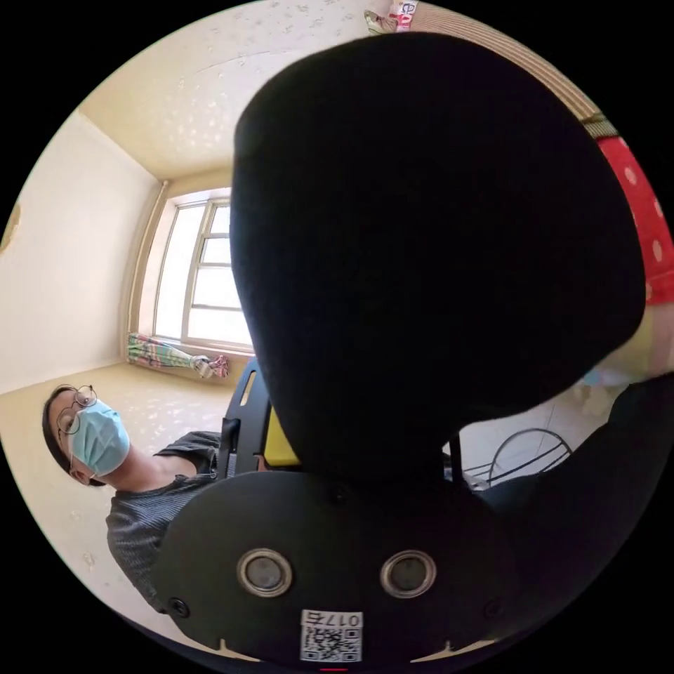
### what depth is pixel (164, 415) at
1.12 meters

### How far away from the viewer does pixel (238, 322) sit?
2.28 meters

### Kindly provide the distance between pixel (180, 239) and pixel (238, 322).
1.71 meters

### What is the depth value of pixel (180, 239)?
2.16 meters

### Find the depth of pixel (229, 321).
2.28 meters

### distance from camera to pixel (178, 347)?
2.08 meters

### Say the depth of pixel (161, 375).
1.88 meters

